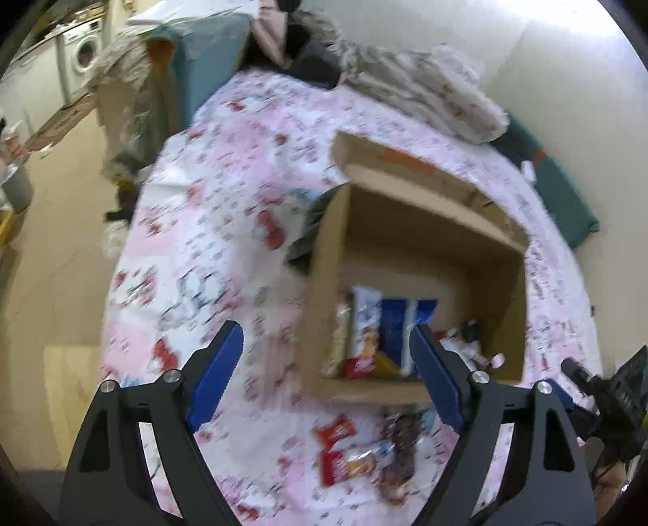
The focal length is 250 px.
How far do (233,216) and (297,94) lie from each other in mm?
494

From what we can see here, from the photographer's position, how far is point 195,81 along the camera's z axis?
319 millimetres

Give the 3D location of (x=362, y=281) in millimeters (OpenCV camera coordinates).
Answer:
(45, 27, 303)

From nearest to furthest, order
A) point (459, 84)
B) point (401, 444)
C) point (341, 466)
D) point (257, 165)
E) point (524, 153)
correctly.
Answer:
point (341, 466)
point (401, 444)
point (257, 165)
point (459, 84)
point (524, 153)

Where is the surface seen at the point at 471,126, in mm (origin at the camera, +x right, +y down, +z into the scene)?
(618, -565, 818)

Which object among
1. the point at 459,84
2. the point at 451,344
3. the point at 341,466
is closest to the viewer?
the point at 341,466

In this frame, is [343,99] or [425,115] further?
[425,115]

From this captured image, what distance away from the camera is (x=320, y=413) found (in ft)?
0.764

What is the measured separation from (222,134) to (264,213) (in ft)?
0.639

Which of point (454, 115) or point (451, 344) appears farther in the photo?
point (454, 115)

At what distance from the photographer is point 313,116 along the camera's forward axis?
1.749 ft

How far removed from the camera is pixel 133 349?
20.3 cm

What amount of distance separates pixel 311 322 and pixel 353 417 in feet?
0.429

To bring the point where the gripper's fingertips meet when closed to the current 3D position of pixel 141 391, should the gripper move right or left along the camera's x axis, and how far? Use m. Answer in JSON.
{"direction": "left", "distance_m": 0.061}

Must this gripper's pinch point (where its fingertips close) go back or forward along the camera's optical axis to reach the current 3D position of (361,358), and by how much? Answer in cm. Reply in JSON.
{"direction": "forward", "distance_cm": 12.1}

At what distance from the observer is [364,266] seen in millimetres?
310

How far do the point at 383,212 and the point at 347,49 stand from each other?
3.505ft

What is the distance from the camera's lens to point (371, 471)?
0.198 metres

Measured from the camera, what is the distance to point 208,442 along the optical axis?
0.178m

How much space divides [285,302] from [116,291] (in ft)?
0.763

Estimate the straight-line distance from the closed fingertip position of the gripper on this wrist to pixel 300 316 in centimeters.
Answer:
16.1

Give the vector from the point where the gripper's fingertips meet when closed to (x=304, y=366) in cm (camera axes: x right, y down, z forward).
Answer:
(-1.9, 6.3, 8.3)

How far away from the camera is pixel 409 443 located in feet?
0.736

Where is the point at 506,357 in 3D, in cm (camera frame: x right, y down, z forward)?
(25.4, 13.8, 26.3)

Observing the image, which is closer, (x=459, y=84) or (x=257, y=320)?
(x=257, y=320)

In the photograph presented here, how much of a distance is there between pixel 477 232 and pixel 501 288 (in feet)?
0.408

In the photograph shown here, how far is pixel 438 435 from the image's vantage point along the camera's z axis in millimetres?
247
